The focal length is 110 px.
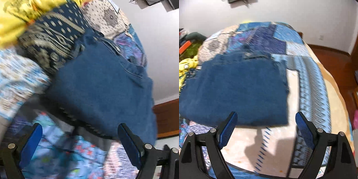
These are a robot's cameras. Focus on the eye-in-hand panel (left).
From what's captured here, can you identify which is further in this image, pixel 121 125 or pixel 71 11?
pixel 71 11

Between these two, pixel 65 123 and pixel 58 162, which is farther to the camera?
pixel 65 123

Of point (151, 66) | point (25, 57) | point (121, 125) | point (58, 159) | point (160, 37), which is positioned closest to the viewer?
point (121, 125)

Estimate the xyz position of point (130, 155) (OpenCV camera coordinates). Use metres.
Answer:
(0.037, 0.055, 0.072)

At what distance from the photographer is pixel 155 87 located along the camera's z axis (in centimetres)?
185.1

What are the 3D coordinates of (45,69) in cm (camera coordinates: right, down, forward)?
(-7.7, -3.5, 17.1)

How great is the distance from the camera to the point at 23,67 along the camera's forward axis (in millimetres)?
141

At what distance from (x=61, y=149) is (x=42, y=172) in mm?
48

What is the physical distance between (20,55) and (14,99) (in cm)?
7.4

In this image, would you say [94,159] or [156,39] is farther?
[156,39]

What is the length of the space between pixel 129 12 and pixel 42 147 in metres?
1.518

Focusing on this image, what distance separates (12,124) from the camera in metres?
0.106

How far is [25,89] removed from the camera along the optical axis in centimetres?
13.4

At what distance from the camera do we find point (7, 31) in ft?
0.400

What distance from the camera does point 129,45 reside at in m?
0.509

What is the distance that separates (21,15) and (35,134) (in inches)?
8.08

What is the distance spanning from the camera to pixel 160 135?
1.095 m

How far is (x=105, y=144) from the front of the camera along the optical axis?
0.581 feet

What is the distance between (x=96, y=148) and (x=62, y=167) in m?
0.071

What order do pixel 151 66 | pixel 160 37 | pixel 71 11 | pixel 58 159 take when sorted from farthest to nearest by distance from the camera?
pixel 151 66, pixel 160 37, pixel 71 11, pixel 58 159

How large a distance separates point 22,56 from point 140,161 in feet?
0.677

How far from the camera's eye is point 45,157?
11.4 centimetres

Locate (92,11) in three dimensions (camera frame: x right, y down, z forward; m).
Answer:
(0.021, -0.323, 0.351)
